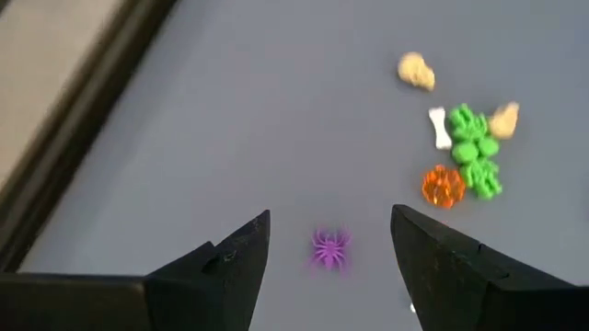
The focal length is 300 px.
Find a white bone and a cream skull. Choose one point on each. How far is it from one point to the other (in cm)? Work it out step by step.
White bone: at (438, 128), depth ≈ 18.4 cm
Cream skull: at (416, 71), depth ≈ 18.4 cm
Difference across the image ≈ 3.8 cm
Depth difference = 18.4 − 18.4 = 0.0 cm
Straight-line distance = √(difference across the image² + depth difference²) = √(3.8² + 0.0²) = 3.8 cm
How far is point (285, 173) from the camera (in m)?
0.18
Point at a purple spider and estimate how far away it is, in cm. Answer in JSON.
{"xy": [329, 248], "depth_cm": 17.5}
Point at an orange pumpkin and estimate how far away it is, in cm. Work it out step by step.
Location: (443, 187)
Edge pixels: (424, 199), (460, 175)
Span in pixels = √((460 − 424)² + (199 − 175)²) = 43 px
Actual span ≈ 2.5 cm
Distance = focal length × actual span ÷ span in pixels = 300 × 2.5 ÷ 43 = 17.4 cm
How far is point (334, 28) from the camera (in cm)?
20.0
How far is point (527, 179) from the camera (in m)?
0.18
